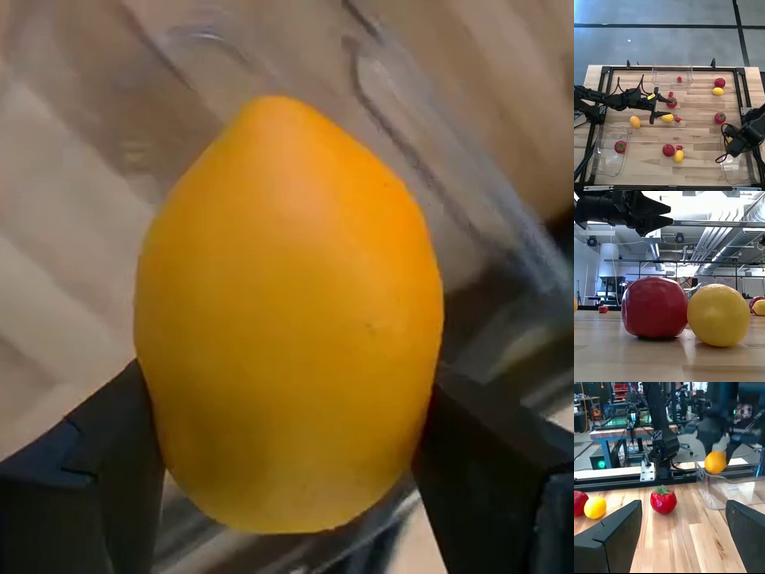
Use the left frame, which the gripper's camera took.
**Question:** is the orange lemon @ (286,311) thinner than 1 inch across
**Answer:** no

**Question:** What's the physical length of the orange lemon @ (286,311)? [inches] Reply in plain English.
**Answer:** It's about 2.9 inches long.

**Question:** how far away is the orange lemon @ (286,311) from the camera in this shot
[inches] Reply in plain English.
**Answer:** 2.9 inches from the camera.

